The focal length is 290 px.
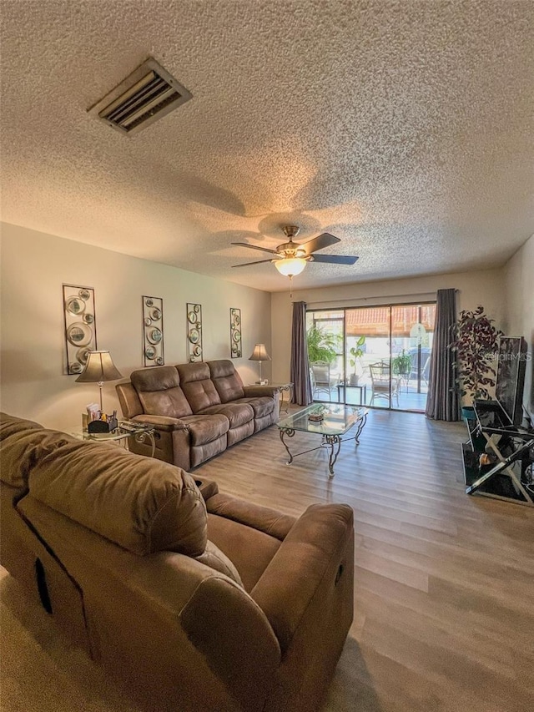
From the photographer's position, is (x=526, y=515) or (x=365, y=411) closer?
(x=526, y=515)

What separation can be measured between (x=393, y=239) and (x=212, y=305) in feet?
10.00

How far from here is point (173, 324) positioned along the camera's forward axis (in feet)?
14.4

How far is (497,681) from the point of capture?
3.95 feet

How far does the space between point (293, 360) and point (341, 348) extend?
106 cm

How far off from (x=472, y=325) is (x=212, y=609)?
4845 millimetres

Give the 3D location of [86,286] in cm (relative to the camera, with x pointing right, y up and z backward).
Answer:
(-205, 79, -331)

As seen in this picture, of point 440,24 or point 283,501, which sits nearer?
point 440,24

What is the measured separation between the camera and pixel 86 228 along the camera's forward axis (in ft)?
9.30

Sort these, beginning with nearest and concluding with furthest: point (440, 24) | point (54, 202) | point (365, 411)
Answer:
point (440, 24), point (54, 202), point (365, 411)

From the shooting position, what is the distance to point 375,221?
2.73m

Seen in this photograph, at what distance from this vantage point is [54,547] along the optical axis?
102cm

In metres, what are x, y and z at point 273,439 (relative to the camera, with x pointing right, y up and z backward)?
(0.09, -1.20, -4.18)

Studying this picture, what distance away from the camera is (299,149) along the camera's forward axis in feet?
5.51

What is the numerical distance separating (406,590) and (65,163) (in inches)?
127

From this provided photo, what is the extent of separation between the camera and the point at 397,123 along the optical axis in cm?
148

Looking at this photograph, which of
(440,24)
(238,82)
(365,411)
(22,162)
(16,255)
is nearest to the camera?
(440,24)

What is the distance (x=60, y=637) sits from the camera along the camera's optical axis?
4.68ft

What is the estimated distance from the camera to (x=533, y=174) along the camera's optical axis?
1.95 meters

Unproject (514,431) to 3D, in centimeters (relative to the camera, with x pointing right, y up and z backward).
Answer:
(215, -65, -254)

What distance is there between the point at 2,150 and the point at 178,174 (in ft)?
3.12

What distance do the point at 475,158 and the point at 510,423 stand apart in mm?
2362

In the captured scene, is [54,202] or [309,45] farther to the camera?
[54,202]
